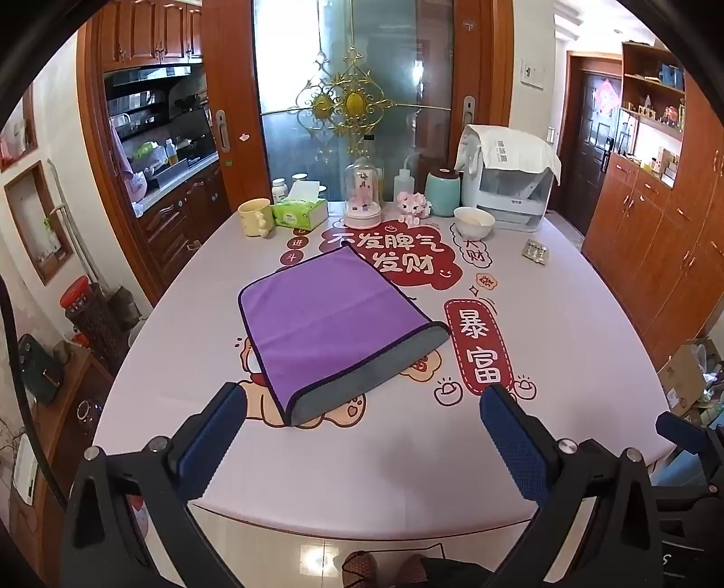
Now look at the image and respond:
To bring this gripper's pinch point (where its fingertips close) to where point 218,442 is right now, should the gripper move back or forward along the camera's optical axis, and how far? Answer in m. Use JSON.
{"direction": "back", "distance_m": 0.049}

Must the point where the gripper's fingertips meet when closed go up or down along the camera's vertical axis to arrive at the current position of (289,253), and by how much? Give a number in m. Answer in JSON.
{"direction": "up", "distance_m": 0.166}

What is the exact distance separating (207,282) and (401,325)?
0.456m

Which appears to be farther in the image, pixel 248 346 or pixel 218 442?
pixel 248 346

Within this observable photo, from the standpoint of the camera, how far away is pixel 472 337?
456 mm

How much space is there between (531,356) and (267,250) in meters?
0.634

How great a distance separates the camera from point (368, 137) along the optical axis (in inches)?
26.88

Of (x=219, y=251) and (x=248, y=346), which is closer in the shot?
(x=248, y=346)

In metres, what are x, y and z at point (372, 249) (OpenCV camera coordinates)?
(0.030, -0.138, 0.660)

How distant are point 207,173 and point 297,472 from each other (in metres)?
2.097

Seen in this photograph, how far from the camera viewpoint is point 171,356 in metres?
0.430

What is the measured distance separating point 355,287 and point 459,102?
66.9 cm

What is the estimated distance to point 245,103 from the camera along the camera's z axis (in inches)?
25.90

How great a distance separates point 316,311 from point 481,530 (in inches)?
17.47

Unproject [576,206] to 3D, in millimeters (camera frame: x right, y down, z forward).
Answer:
(2517, -1162, 2354)

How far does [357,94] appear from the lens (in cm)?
65.8

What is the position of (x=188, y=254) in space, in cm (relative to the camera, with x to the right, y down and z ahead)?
(-113.9, -34.4, 156.9)

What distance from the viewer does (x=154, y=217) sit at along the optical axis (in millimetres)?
1201

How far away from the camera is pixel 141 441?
11.97 inches

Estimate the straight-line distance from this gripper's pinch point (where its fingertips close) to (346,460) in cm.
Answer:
24.6

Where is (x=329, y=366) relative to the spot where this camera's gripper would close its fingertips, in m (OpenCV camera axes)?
(-0.046, 0.056, 0.287)

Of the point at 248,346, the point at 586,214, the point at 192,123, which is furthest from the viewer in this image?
the point at 586,214

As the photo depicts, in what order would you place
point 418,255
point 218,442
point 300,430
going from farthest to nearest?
point 418,255, point 300,430, point 218,442

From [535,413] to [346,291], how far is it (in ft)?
1.333

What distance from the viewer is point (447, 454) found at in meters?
0.315

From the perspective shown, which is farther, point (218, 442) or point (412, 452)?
point (412, 452)

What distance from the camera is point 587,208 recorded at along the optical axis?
2177 mm
